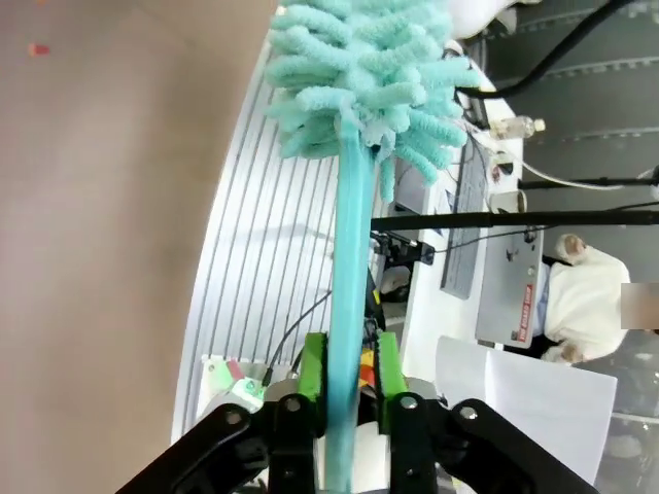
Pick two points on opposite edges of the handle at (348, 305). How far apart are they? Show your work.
Physical size: about 1.0 cm
Opposite edges: (332, 304), (364, 306)
Apparent size = sqrt((364 - 332)^2 + (306 - 304)^2) = 32 px
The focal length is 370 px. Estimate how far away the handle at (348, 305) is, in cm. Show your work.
Distance from the camera = focal length * physical size / apparent size = 370 * 1.0 / 32 = 11.6 cm
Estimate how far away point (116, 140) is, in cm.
37.5
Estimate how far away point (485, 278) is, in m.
1.023
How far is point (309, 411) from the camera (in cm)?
9.7
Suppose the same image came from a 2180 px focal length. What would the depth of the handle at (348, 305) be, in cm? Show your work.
Distance from the camera = focal length * physical size / apparent size = 2180 * 1.0 / 32 = 68.1 cm
